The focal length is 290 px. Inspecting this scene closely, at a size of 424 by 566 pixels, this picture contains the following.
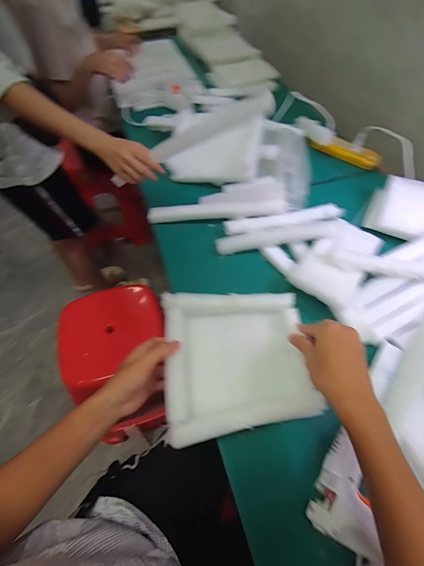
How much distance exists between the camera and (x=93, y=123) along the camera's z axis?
1040 millimetres

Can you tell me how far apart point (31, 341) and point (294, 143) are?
134.6cm

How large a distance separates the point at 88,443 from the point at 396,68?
118.0cm

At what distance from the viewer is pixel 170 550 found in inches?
15.83

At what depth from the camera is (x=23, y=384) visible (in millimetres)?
1211

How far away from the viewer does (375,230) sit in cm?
61.1

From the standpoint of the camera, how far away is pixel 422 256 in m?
0.54

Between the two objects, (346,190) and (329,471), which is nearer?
(329,471)

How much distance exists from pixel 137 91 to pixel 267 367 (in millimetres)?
1026

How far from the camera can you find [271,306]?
1.530 ft

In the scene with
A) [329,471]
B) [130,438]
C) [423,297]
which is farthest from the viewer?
[130,438]

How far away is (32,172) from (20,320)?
0.94 m

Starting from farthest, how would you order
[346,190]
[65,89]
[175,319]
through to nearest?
[65,89]
[346,190]
[175,319]

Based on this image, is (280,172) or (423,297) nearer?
(423,297)

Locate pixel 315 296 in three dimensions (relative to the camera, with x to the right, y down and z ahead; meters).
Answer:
(0.175, 0.022, 0.486)

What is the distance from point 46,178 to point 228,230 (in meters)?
0.51

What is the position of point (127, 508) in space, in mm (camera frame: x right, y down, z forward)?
(-131, 350, 445)

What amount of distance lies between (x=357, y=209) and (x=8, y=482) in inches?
30.76

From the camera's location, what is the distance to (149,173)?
1.747ft

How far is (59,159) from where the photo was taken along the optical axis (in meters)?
0.75

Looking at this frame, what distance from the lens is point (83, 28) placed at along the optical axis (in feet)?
3.19

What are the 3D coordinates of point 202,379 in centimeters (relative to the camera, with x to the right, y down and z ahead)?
(-1.4, 13.8, 41.0)

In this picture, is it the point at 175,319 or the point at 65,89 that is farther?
the point at 65,89
